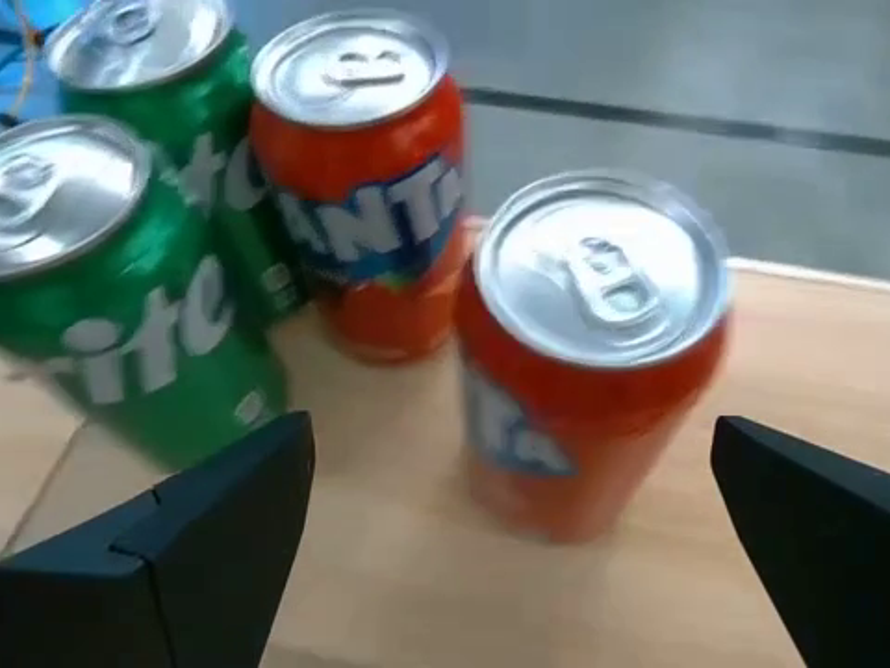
Which way and how far, horizontally and vertically, to line the fingers up with the orange can?
42 millimeters to the left / 38 millimeters up
Tell me the along-axis distance from the gripper's tips to the orange can.
76 millimeters
